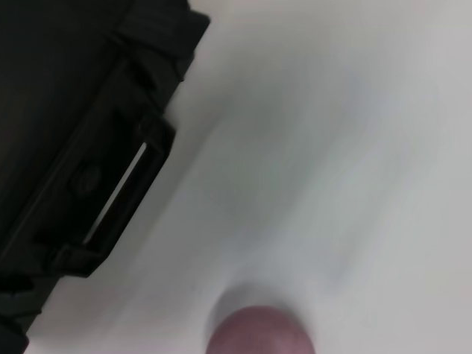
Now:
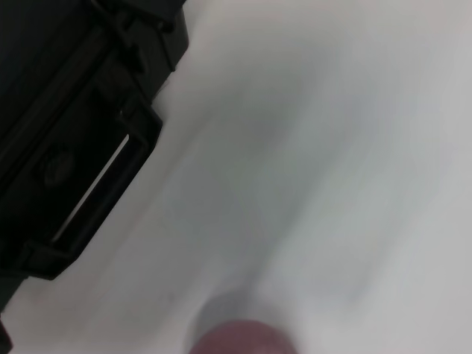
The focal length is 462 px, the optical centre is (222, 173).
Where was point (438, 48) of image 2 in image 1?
[426, 47]
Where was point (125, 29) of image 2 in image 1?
[140, 56]
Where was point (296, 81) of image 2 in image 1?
[296, 85]
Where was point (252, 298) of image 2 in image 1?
[264, 285]
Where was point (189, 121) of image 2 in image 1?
[199, 127]
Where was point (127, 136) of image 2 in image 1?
[144, 143]
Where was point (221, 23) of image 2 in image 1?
[224, 34]
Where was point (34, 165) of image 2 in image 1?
[68, 179]
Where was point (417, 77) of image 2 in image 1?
[407, 75]
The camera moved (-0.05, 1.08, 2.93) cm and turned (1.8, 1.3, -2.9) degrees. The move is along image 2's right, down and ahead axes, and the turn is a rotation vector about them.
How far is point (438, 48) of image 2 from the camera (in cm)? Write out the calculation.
Same point in image 1: (426, 47)
Lens distortion: small
Corrected for the turn = (426, 47) rotated by (-1.8, -1.3, 2.9) degrees = (418, 74)
Shift in y = 74 - 48 = 26 px
Pixels from centre = 74 - 173 = -99 px
Depth = (focal length × move down - pixels from centre × move ahead) / shift = (462 × 1.08 - (-99) × 2.93) / 26 = (498.96 - (-290.07)) / 26 = 789.03 / 26 = 30.3 cm
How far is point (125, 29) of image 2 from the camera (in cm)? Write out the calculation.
Same point in image 1: (140, 56)
Lens distortion: small
Corrected for the turn = (140, 56) rotated by (-1.8, -1.3, 2.9) degrees = (135, 67)
Shift in y = 67 - 29 = 38 px
Pixels from centre = 67 - 173 = -106 px
Depth = (focal length × move down - pixels from centre × move ahead) / shift = (462 × 1.08 - (-106) × 2.93) / 38 = (498.96 - (-310.58)) / 38 = 809.54 / 38 = 21.3 cm
